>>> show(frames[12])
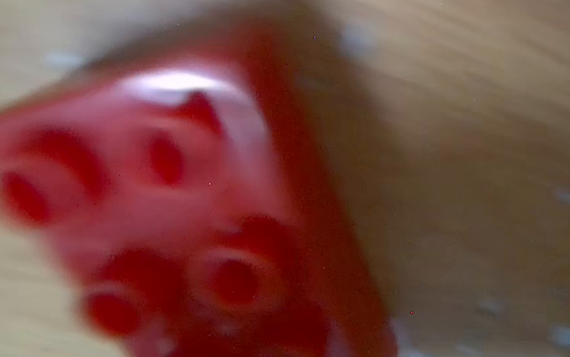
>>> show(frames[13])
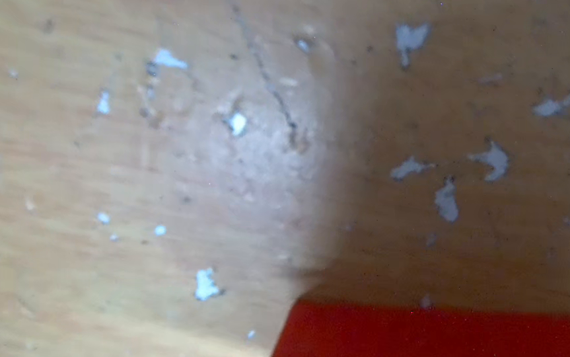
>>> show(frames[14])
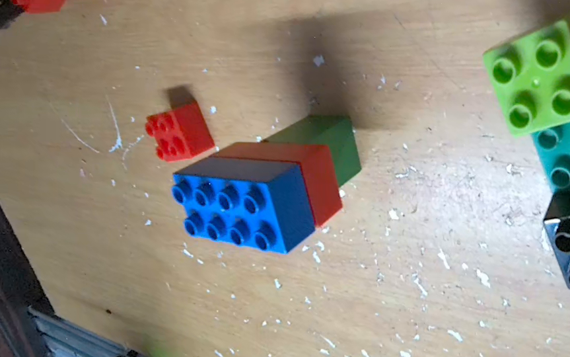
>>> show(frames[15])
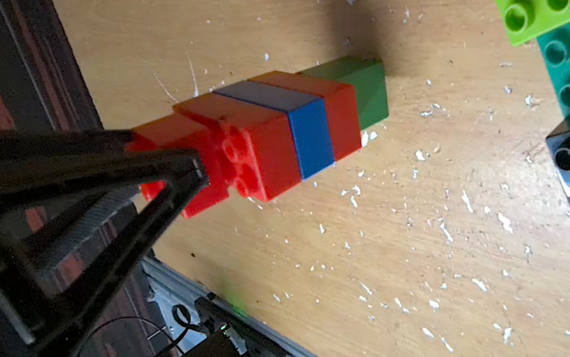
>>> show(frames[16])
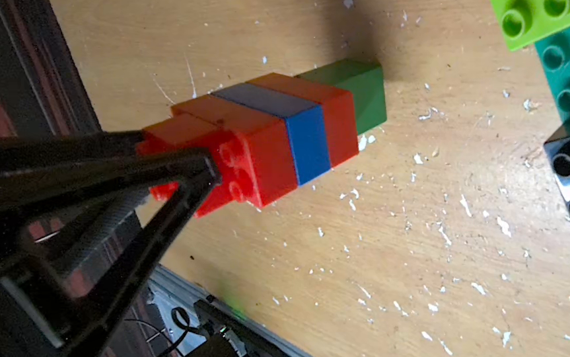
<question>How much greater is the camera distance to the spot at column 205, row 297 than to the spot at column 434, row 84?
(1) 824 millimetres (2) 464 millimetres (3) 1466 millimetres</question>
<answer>(2)</answer>
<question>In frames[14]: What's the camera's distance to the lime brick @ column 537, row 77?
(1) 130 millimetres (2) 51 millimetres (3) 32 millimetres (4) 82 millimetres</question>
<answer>(1)</answer>
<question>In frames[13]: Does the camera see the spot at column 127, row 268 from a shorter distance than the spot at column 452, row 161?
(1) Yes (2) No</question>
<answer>(2)</answer>
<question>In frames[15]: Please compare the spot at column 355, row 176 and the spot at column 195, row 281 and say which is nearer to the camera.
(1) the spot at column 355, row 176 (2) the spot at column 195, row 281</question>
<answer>(1)</answer>
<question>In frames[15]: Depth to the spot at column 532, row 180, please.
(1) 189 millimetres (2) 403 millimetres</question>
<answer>(1)</answer>
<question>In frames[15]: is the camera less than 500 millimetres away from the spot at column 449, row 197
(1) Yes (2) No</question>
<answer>(1)</answer>
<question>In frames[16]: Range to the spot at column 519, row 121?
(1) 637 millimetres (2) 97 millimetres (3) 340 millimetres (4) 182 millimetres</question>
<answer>(4)</answer>
